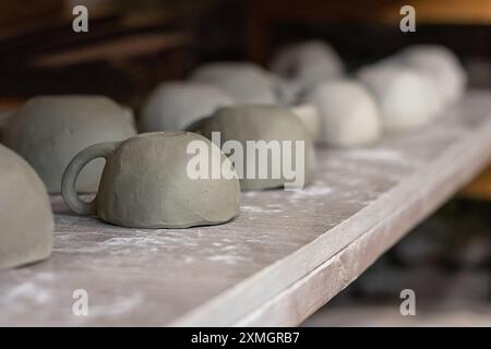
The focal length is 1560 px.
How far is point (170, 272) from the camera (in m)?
1.036
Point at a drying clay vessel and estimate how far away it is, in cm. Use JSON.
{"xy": [154, 183], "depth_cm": 113.5}
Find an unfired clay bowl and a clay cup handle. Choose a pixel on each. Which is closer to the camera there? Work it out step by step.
Unfired clay bowl: at (260, 131), depth: about 131.1 cm
Clay cup handle: at (75, 172), depth: about 116.2 cm
Comparison: 116.2 < 131.1
Closer: clay cup handle
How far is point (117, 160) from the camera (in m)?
1.148
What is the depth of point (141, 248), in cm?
109.3
